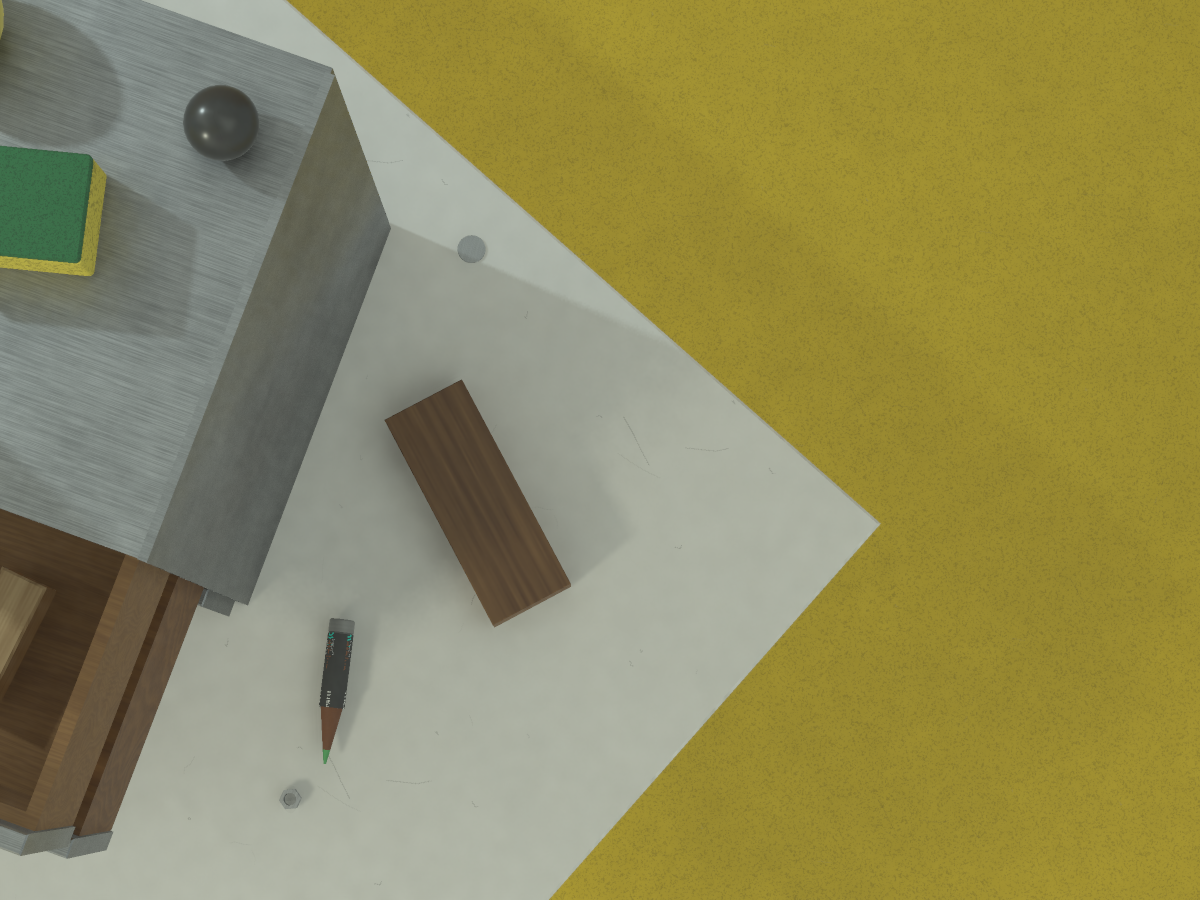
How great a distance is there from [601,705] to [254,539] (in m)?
0.262

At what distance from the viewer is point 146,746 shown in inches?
62.13

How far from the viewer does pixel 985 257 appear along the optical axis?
2.533 m

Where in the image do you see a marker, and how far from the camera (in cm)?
[335, 678], 156.8 cm

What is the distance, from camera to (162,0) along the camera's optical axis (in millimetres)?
1644

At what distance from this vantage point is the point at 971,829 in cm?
245.5

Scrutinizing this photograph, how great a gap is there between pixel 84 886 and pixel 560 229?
3.757 feet

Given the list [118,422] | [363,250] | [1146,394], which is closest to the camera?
[118,422]

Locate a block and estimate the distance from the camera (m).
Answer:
(478, 503), 1.569 m

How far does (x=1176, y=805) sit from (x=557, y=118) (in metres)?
0.990

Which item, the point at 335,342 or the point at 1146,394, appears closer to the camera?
the point at 335,342

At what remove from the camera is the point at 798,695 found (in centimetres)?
247.1

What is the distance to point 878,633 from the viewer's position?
2.480 m

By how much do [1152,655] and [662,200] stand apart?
71.7 cm

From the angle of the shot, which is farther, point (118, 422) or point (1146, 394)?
point (1146, 394)

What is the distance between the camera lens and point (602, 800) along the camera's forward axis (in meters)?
1.576

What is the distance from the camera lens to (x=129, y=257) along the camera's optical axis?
124.1 centimetres

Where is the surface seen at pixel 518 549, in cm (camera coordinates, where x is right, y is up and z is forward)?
(-5.5, -6.7, 156.5)

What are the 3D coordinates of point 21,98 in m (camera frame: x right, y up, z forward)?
(-0.311, 0.189, 1.252)
